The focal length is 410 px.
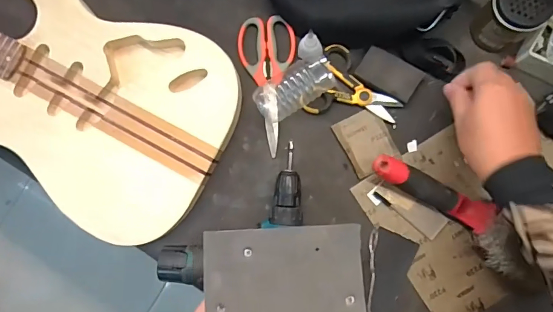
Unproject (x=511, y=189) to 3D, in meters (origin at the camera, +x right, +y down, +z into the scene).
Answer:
(0.232, 0.033, 0.402)

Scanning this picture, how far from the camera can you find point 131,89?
1.921 ft

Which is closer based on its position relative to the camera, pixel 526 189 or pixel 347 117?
pixel 526 189

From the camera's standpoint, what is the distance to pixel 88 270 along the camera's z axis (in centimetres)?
131.3

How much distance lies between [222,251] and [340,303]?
0.299 feet

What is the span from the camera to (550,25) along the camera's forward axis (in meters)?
0.535

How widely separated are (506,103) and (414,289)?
0.893ft

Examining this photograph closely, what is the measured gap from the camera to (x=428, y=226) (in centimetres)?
55.9

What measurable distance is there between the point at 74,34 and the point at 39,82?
8.8 cm

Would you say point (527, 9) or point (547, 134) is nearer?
point (527, 9)

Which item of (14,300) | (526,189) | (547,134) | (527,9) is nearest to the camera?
(526,189)

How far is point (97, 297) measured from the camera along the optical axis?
51.75 inches

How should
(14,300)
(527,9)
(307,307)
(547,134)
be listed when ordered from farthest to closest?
(14,300), (547,134), (527,9), (307,307)

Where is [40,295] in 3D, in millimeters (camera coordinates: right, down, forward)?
(-789, 467, 1341)

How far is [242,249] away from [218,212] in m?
0.300

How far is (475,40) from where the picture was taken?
0.580m

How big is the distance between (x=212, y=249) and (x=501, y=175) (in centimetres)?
30.6

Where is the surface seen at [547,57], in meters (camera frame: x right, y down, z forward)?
(0.352, -0.128, 0.530)

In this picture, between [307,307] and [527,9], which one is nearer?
[307,307]

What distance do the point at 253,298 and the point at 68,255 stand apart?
1264mm

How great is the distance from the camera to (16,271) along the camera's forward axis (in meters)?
1.374

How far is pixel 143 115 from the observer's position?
1.886ft

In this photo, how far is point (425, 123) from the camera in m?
0.575
